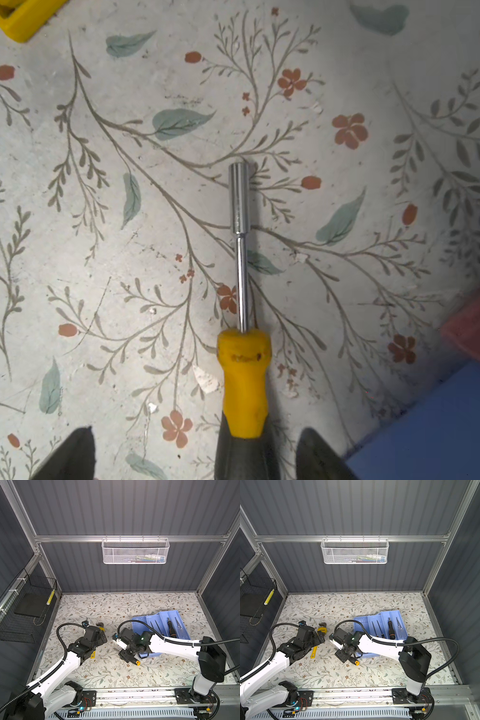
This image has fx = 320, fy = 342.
How far does the camera sit from the nut driver at (245, 406), in inches?
About 5.7 inches.

what's the side-to-side gap from the fingers to the nut driver at (245, 406)
[inches]
1.0 inches right.

